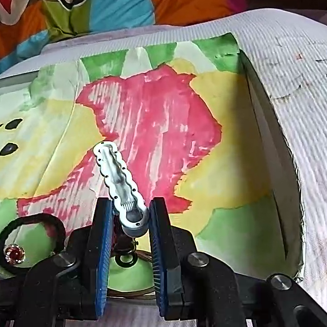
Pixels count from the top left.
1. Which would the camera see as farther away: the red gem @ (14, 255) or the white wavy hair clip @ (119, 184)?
the red gem
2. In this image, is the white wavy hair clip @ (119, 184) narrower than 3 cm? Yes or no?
yes
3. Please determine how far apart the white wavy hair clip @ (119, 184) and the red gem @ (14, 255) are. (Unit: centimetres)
around 10.6 cm
